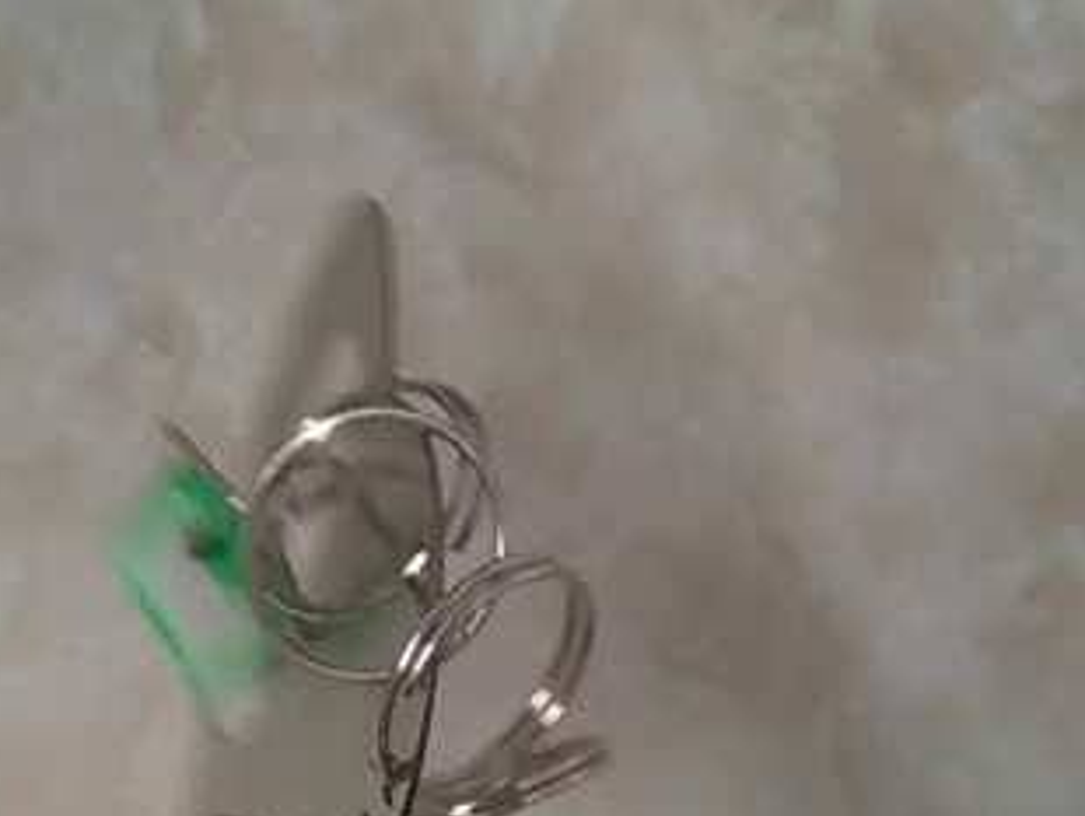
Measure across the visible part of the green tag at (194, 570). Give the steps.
Real span ≈ 5.0 cm
Edges: (141, 489), (260, 671)
Apparent span = sqrt((260 - 141)^2 + (671 - 489)^2) = 217 px
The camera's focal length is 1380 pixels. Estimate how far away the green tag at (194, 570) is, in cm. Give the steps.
Depth = focal length * real span / apparent span = 1380 * 5.0 / 217 = 31.8 cm
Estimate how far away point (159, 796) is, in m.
0.30
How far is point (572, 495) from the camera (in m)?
0.34
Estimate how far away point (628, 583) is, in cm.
34.4
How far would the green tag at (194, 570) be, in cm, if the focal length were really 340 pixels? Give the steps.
Depth = focal length * real span / apparent span = 340 * 5.0 / 217 = 7.8 cm
